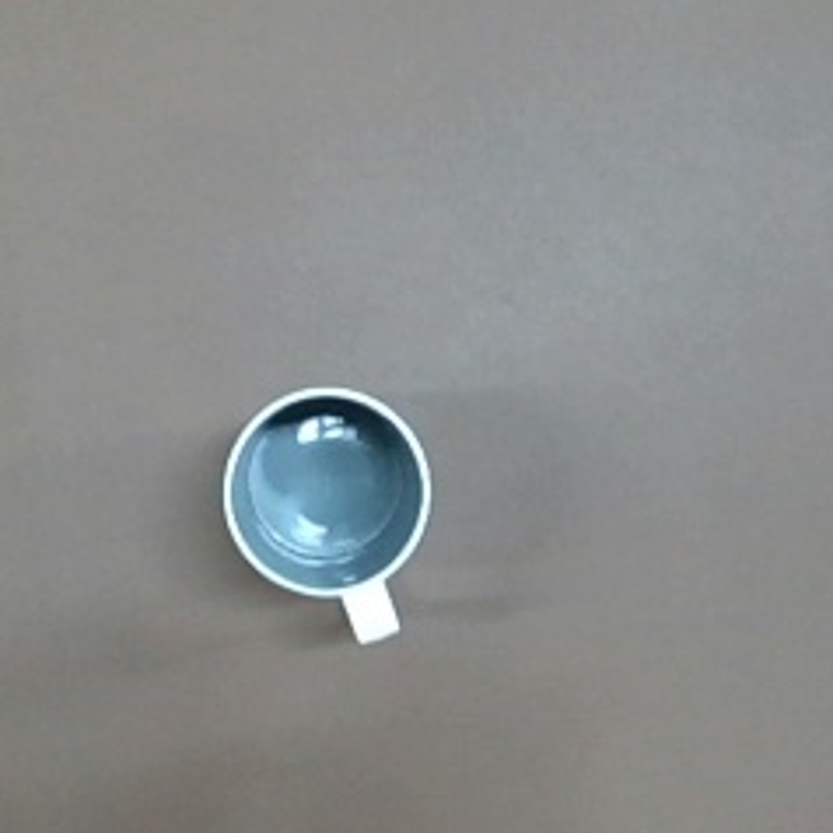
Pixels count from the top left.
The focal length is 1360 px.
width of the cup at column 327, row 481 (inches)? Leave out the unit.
3.5
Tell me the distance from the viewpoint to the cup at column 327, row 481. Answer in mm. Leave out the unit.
621
